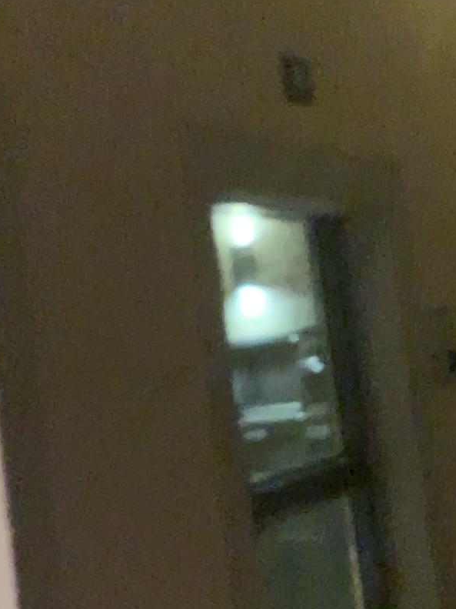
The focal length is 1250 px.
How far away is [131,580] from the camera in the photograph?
2997mm

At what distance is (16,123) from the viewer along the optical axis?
2.82 meters

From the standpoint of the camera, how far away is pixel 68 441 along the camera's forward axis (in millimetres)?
2810

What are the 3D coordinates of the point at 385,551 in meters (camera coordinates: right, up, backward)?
(0.60, -0.94, -4.77)

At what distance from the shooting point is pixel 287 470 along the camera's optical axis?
15.5ft

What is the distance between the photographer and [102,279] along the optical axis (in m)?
3.05

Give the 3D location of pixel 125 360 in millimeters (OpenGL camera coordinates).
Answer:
(-251, -138, -3093)

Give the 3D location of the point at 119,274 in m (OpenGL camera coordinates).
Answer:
(-0.27, 0.08, -3.12)

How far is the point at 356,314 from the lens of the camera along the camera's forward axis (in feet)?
15.6

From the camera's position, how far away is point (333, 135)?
14.3 ft

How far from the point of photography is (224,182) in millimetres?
3683

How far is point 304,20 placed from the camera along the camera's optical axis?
4.28 meters
